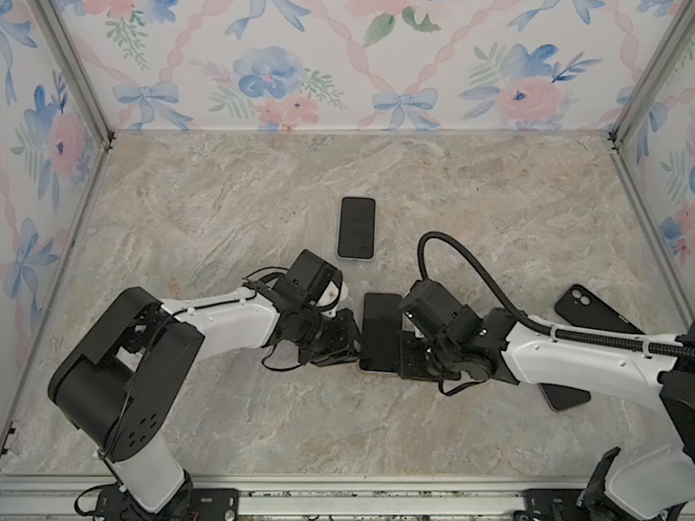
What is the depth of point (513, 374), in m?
0.621
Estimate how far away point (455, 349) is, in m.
0.673
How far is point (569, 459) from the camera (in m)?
0.812
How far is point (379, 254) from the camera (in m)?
1.038
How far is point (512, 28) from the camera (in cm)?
106.7
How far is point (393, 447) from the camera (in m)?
0.821
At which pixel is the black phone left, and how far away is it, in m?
(356, 218), 1.077 m
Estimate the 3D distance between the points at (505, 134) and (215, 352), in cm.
93.1
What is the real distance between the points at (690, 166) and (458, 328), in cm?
67.2
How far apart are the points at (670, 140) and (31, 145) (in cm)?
124.1
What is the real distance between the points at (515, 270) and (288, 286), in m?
0.487
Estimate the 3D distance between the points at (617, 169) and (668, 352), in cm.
80.9
